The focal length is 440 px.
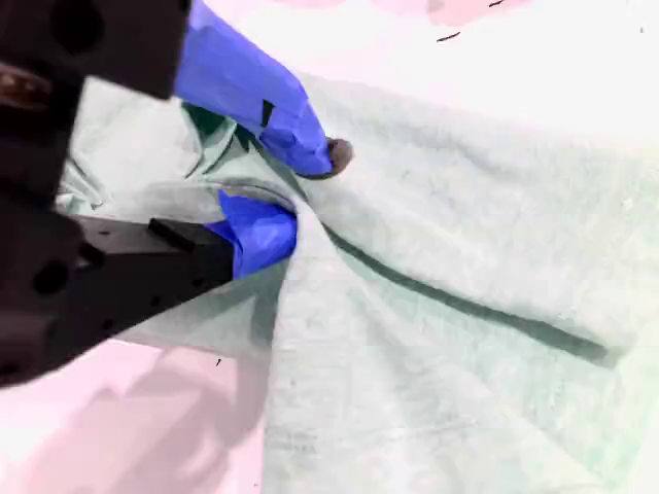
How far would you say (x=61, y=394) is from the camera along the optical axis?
16.7 centimetres

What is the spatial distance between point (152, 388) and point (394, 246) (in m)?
0.103

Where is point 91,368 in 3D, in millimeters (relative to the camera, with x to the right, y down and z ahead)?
(-98, 54, 170)

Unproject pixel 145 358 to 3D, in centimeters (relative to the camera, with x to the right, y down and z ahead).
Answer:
(-7.7, 4.9, 16.8)

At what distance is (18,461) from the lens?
15.8cm

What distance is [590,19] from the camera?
0.209 metres

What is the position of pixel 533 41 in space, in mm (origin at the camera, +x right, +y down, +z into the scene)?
(84, -101, 210)

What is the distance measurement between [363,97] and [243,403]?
5.58 inches

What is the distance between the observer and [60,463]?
0.154 meters

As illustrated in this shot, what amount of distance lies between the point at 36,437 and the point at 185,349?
60 mm

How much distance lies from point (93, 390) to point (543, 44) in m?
0.245

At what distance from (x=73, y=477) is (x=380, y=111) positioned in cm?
18.3

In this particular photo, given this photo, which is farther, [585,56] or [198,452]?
[585,56]

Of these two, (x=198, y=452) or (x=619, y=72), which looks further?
(x=619, y=72)

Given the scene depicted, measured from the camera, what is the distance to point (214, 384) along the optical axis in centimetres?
15.7

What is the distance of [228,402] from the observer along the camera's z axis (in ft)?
0.500

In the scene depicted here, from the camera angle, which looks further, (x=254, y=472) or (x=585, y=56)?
(x=585, y=56)

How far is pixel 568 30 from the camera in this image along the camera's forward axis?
20.9 centimetres

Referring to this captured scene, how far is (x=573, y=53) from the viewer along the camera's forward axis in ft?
0.659

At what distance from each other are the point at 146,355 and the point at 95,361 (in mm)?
21

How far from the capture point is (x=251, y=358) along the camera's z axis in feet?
0.517
